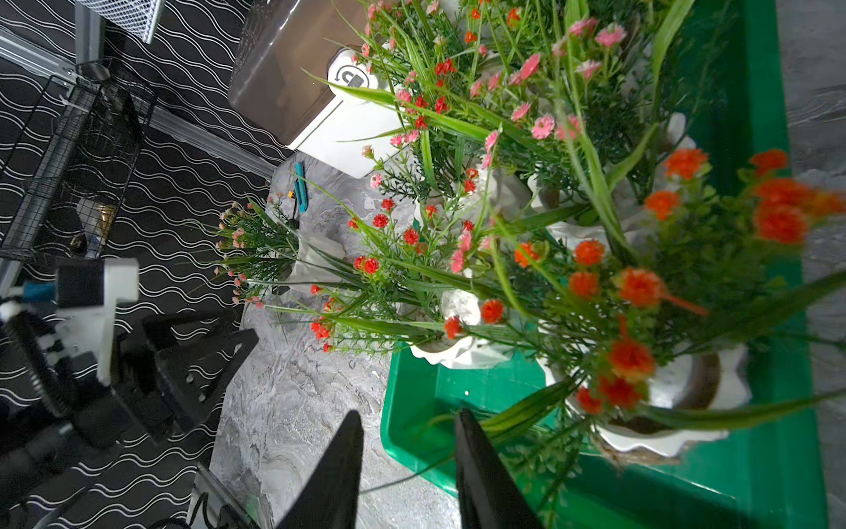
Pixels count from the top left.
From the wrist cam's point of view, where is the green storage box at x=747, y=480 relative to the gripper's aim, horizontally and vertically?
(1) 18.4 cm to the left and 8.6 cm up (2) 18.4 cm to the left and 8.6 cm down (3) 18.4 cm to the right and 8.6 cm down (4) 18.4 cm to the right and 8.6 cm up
3
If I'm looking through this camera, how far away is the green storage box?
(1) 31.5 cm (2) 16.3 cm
2
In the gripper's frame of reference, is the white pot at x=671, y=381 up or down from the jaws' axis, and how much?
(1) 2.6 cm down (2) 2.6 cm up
1
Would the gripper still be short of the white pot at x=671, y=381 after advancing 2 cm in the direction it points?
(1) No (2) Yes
2
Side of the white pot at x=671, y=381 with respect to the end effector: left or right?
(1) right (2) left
1
